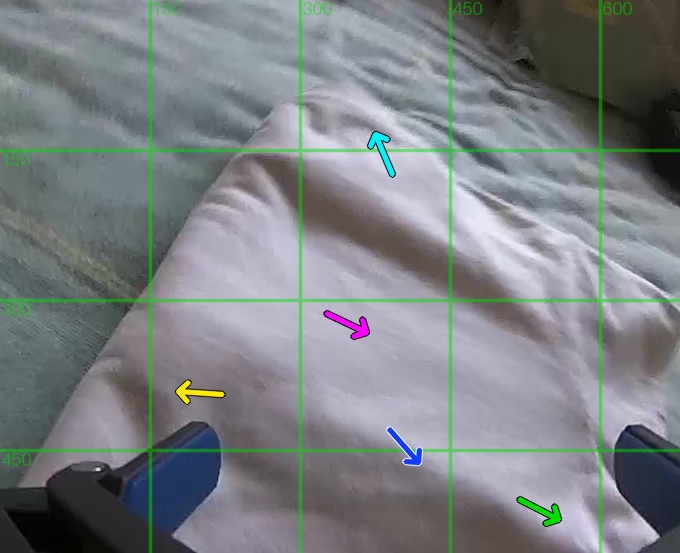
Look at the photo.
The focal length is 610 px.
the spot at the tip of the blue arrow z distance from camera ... 18 cm
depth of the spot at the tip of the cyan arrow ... 28 cm
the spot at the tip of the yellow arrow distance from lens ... 16 cm
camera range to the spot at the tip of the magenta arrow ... 20 cm
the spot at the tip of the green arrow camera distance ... 18 cm
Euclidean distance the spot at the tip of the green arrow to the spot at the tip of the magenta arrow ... 9 cm
